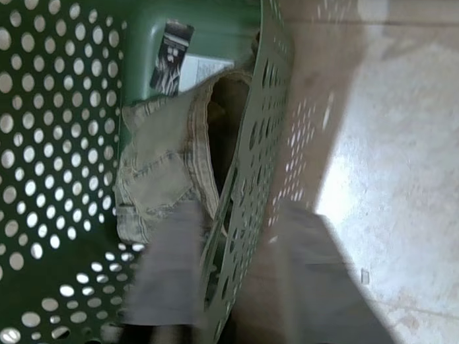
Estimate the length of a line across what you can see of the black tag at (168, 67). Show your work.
Real span ≈ 8.6 cm
Edge pixels: (162, 92), (181, 24)
Apparent span = √((181 - 162)² + (92 - 24)²) = 71 px
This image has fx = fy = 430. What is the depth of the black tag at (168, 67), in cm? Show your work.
Depth = focal length × real span / apparent span = 430 × 8.6 / 71 = 52.1 cm
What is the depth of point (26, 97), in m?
0.434
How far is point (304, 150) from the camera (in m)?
0.558
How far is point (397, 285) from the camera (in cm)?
56.3
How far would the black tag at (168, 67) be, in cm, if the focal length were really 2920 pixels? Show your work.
Depth = focal length × real span / apparent span = 2920 × 8.6 / 71 = 353.7 cm
